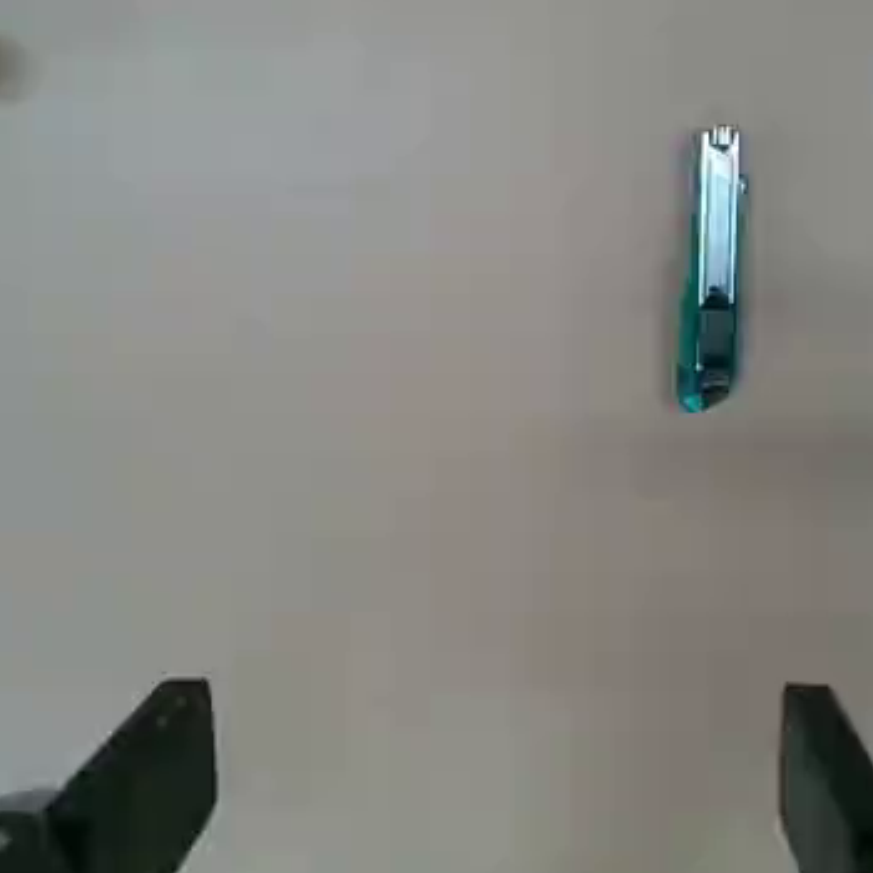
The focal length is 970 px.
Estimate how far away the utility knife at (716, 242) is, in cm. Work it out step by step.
Real size ≈ 17.3 cm
Endpoints: (703, 412), (726, 125)
Apparent size = √((726 − 703)² + (412 − 125)²) = 288 px
Depth = focal length × real size ÷ apparent size = 970 × 17.3 ÷ 288 = 58.3 cm
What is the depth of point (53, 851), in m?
0.099
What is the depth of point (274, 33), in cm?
56.5
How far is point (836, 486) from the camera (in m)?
0.616
